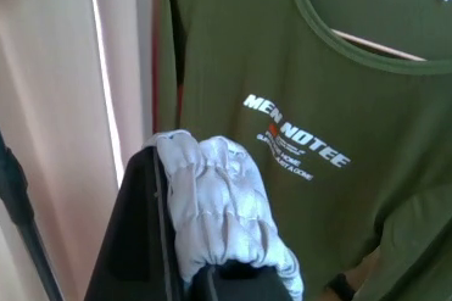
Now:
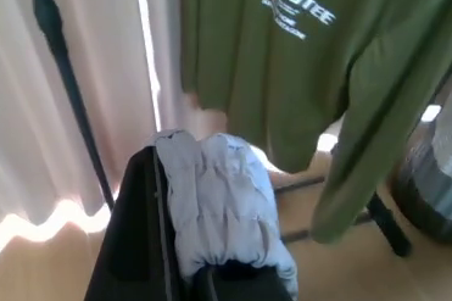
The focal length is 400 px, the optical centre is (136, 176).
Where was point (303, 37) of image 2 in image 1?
[310, 178]
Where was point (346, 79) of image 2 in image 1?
[376, 233]
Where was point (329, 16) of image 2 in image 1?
[343, 160]
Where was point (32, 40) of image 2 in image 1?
out of view
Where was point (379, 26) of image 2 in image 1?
[418, 181]
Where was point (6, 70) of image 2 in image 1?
out of view
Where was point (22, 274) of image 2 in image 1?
out of view
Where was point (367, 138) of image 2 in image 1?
[397, 292]
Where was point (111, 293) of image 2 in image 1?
on the gripper
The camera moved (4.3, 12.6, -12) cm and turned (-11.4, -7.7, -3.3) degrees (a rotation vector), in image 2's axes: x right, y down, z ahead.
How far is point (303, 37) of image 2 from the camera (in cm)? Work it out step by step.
Match in image 1: (310, 178)
Lens distortion: small
Without the rotation = (310, 178) rotated by (11.4, 7.7, 3.3) degrees = (384, 107)
Shift in x = 384 - 303 = 81 px
Pixels from centre = 384 - 136 = 248 px
Depth = (focal length · move right - pixels from centre · move ahead) / shift = (400 · 4.3 - 248 · (-12)) / 81 = (1720 - (-2976)) / 81 = 4696 / 81 = 58.0 cm
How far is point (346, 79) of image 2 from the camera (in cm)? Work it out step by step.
Match in image 1: (376, 233)
Lens distortion: small
Without the rotation = (376, 233) rotated by (11.4, 7.7, 3.3) degrees = (450, 171)
Shift in x = 450 - 346 = 104 px
Pixels from centre = 450 - 136 = 314 px
Depth = (focal length · move right - pixels from centre · move ahead) / shift = (400 · 4.3 - 314 · (-12)) / 104 = (1720 - (-3768)) / 104 = 5488 / 104 = 52.8 cm
